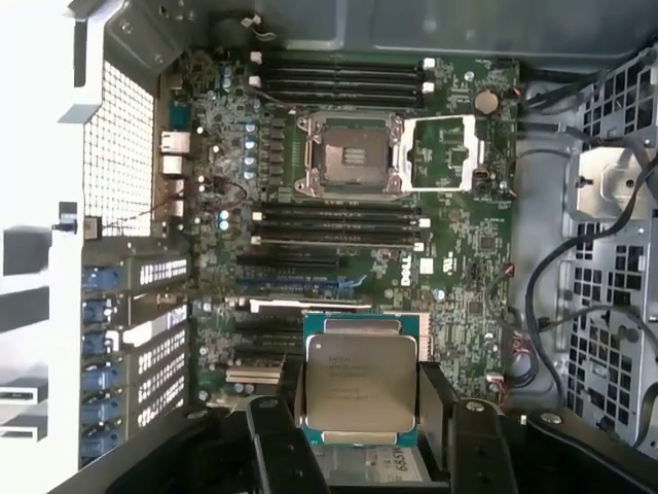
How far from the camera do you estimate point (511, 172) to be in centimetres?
36.2

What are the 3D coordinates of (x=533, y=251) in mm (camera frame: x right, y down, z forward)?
(192, 0, 382)

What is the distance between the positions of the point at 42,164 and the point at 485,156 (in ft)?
1.37

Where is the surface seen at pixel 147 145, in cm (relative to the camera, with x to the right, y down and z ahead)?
(-14.2, -8.3, 31.5)

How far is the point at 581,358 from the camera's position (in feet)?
1.18

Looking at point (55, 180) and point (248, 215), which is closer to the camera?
point (55, 180)

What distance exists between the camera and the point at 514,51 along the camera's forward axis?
351 millimetres

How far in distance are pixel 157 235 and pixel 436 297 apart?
0.808ft

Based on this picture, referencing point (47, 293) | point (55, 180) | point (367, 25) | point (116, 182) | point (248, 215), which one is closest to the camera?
point (55, 180)

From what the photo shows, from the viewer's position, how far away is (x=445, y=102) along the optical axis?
1.182 ft

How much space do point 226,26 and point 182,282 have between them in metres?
0.21

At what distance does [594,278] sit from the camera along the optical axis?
34.4 cm

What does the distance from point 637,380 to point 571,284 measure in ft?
0.36

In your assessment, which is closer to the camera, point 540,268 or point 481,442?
point 481,442

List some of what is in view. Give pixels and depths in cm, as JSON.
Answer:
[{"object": "cpu", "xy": [358, 382], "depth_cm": 15.6}, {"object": "green motherboard", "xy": [453, 257], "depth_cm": 36.7}]

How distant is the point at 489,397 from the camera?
0.37m

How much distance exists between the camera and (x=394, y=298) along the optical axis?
0.37 metres

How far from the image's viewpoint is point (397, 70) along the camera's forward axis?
1.166 feet
